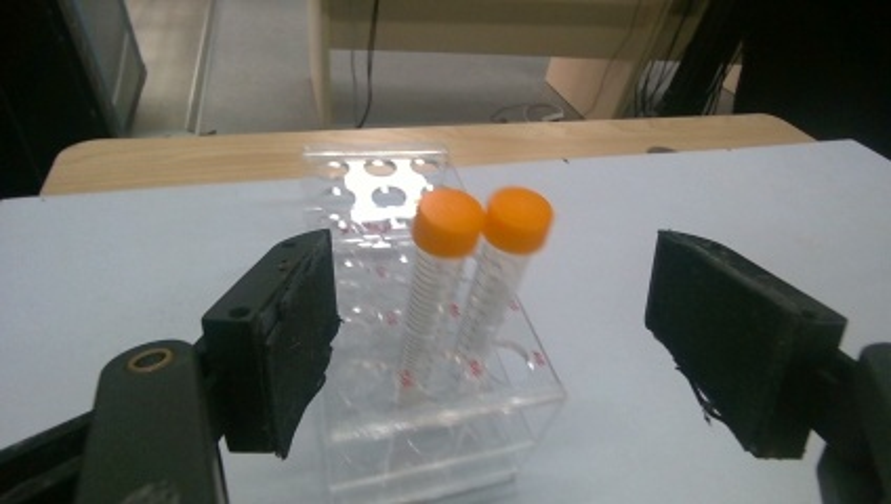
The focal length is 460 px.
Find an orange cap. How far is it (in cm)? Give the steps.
Location: (450, 219)
Endpoints: (418, 214), (478, 232)
Size in pixels = sqrt((478 - 418)**2 + (232 - 214)**2) = 63 px
True size ~ 1.8 cm
Distance from the camera = focal length * true size / size in pixels = 460 * 1.8 / 63 = 13.1 cm
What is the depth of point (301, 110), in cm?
173.6
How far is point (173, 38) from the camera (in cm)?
206.0
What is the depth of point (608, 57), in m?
1.623
